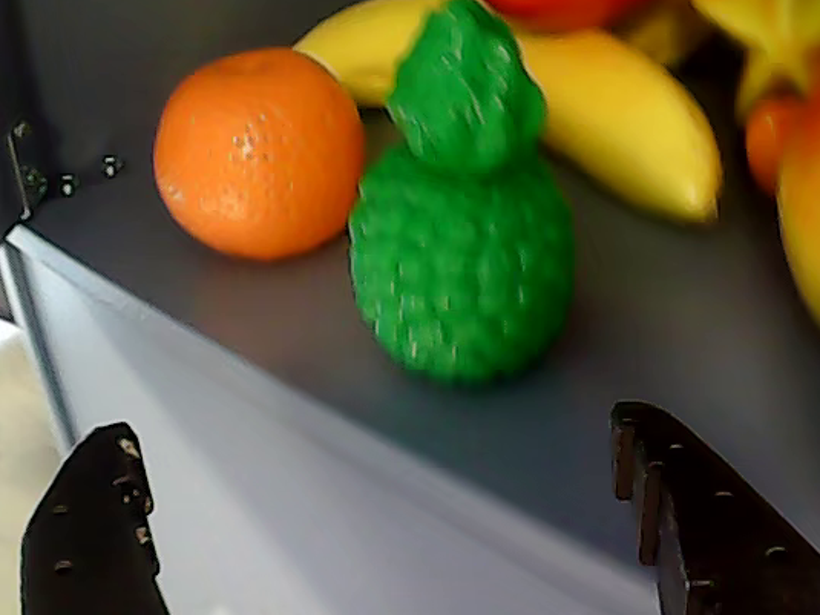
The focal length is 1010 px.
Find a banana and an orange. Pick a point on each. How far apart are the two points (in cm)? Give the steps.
Banana: at (623, 120), depth ~ 24.4 cm
Orange: at (259, 140), depth ~ 22.1 cm
Offset in the image plane ~ 8.3 cm
Depth offset = 24.4 - 22.1 = 2.3 cm
Straight-line distance = sqrt(offset in the image plane**2 + depth offset**2) = sqrt(8.3**2 + 2.3**2) = 8.6 cm
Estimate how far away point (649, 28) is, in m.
0.318
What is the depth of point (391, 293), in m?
0.179
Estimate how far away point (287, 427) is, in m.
0.201
